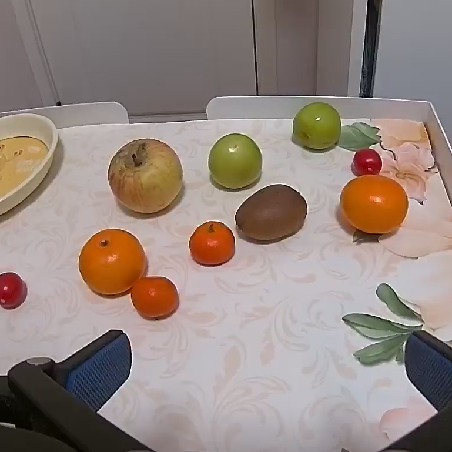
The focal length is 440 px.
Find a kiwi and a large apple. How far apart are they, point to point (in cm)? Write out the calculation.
Kiwi: at (274, 213), depth: about 38.3 cm
Large apple: at (143, 173), depth: about 38.5 cm
Difference across the image: about 12.5 cm
Depth difference = 38.5 - 38.3 = 0.2 cm
Straight-line distance = sqrt(difference across the image^2 + depth difference^2) = sqrt(12.5^2 + 0.2^2) = 12.5 cm
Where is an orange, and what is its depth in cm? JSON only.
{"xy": [111, 263], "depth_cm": 34.6}
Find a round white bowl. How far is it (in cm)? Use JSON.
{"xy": [16, 125], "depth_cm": 50.3}
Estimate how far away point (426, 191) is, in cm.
43.8
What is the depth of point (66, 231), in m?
0.424
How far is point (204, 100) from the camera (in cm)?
143.1
